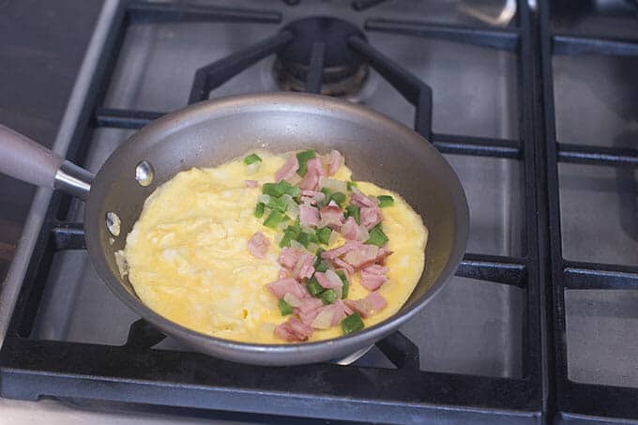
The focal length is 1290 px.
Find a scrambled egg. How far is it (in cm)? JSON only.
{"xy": [220, 258], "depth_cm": 84.2}
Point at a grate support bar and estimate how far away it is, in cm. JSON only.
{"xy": [449, 32], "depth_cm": 104.1}
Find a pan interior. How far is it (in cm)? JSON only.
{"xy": [282, 134], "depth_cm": 91.3}
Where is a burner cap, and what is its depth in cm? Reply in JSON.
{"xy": [334, 56], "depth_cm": 102.0}
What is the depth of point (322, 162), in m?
0.91
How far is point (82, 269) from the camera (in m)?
0.89
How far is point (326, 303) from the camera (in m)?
0.81
